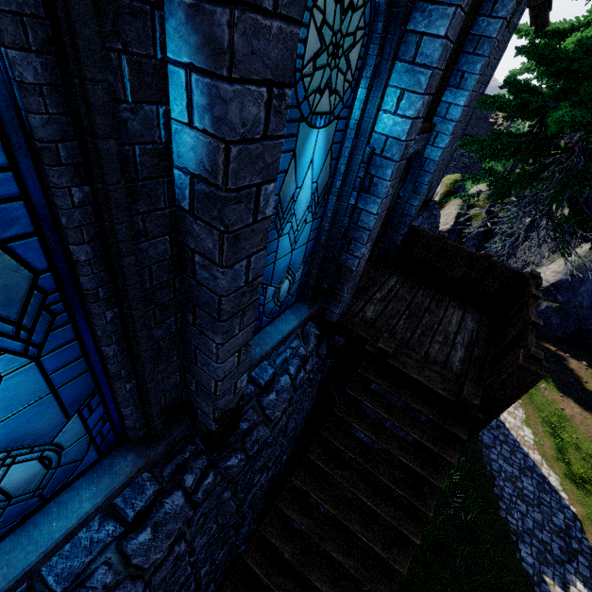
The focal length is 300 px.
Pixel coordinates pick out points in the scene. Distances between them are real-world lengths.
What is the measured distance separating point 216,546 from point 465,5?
7.57 metres

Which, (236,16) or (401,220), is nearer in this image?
(236,16)

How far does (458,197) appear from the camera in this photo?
356 inches

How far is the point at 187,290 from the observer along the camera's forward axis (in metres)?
2.24

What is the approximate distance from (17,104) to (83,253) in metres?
0.65

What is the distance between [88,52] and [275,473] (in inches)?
251

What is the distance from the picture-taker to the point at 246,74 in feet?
4.29

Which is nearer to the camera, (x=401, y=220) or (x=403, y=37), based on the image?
(x=403, y=37)

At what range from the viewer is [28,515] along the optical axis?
7.31 feet

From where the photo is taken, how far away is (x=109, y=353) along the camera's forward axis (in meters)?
2.01

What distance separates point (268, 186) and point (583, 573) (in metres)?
16.6

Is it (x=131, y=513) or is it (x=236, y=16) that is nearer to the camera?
(x=236, y=16)

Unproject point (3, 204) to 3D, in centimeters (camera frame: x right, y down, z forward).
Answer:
(-121, -38, 124)

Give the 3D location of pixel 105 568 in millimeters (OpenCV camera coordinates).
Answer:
(-1741, 2489, 2735)

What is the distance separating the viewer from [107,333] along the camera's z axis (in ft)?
6.26

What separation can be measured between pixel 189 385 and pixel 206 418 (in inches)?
17.1

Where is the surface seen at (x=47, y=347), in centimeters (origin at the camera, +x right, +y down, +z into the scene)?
(-141, 30, 171)

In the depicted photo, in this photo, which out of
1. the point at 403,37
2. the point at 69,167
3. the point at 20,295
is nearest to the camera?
the point at 69,167

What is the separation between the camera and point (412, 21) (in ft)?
10.4

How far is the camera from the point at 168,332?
95.3 inches

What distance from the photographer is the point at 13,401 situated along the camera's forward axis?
1699mm

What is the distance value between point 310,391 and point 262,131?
17.1 ft

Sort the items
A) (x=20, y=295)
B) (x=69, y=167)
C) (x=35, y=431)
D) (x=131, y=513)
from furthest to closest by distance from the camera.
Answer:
(x=131, y=513) > (x=35, y=431) > (x=20, y=295) > (x=69, y=167)
